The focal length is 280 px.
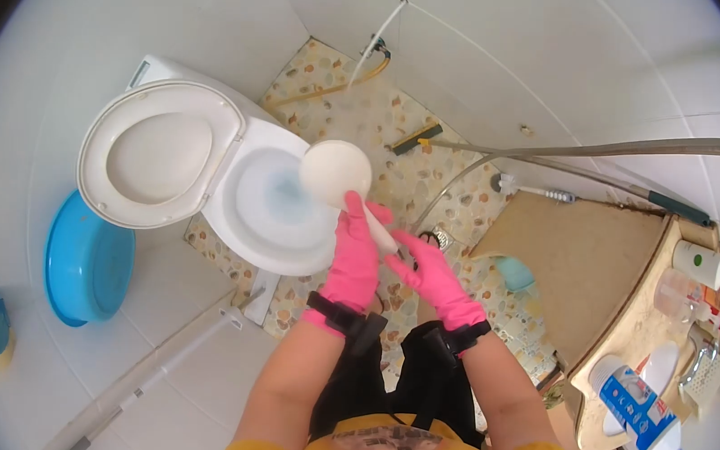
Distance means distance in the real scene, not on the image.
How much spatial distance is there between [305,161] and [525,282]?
0.833 meters

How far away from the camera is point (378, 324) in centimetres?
37.5

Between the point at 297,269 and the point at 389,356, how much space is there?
70.5 centimetres

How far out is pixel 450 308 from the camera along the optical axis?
37.3cm

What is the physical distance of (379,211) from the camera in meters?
0.414

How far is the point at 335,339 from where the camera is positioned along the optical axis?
1.122 feet

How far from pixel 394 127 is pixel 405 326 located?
0.841 meters

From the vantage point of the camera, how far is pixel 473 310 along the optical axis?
0.369 m

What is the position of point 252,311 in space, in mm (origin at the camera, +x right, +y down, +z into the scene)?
(-495, 390, 1158)

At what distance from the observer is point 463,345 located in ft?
1.202

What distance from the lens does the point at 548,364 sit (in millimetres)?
1045

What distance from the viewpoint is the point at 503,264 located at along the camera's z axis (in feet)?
2.844

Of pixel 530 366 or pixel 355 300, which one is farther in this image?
pixel 530 366

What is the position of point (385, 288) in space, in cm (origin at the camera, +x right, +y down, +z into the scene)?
(10.1, 25.4, 108.9)

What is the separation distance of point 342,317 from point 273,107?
995 mm

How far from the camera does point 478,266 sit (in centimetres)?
105.5

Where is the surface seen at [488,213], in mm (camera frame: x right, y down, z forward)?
(511, -54, 1026)

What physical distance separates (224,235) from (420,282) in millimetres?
584

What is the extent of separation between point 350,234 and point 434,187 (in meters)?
0.739

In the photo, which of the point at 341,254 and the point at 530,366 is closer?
the point at 341,254
